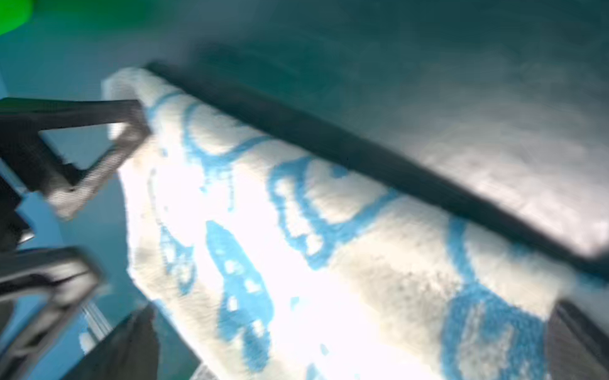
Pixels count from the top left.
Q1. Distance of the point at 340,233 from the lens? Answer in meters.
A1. It's roughly 0.133 m from the lens.

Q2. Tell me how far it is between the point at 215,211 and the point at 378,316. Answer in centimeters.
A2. I get 8.7 cm.

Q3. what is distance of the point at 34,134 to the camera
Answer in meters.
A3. Close to 0.215 m.

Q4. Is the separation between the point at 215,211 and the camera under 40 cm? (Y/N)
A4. Y.

